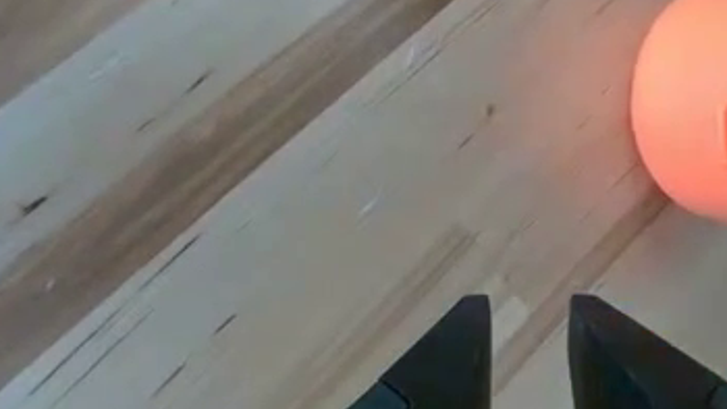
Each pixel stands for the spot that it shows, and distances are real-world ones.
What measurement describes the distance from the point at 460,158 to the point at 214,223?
0.222 ft

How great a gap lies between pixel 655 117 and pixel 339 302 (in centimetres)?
10.4

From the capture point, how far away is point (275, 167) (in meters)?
0.173

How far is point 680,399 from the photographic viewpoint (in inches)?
2.58

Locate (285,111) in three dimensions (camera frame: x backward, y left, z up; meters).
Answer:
(-0.173, 0.018, 0.023)

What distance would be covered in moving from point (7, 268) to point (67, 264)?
0.037 ft

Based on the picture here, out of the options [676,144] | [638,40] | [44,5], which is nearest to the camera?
[44,5]

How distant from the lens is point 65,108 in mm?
158

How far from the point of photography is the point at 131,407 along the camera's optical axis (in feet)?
0.555

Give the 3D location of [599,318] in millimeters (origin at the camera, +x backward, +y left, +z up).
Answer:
(-91, -33, -16)

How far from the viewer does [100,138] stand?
0.161 metres

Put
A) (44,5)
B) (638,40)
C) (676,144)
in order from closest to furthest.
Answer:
(44,5), (676,144), (638,40)

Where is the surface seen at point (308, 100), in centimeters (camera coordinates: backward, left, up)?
(-17.4, 1.3, 2.6)

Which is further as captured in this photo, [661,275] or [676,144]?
[661,275]

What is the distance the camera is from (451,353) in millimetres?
81

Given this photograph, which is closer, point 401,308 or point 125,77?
point 125,77

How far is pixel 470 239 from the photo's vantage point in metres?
0.193

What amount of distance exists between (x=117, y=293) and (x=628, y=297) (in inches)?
5.99

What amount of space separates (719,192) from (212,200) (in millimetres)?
133

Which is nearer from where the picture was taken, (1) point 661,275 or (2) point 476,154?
(2) point 476,154

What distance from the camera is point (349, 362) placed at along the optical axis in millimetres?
185

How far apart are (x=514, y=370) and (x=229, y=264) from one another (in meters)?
0.092

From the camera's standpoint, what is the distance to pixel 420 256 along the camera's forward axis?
0.188 metres
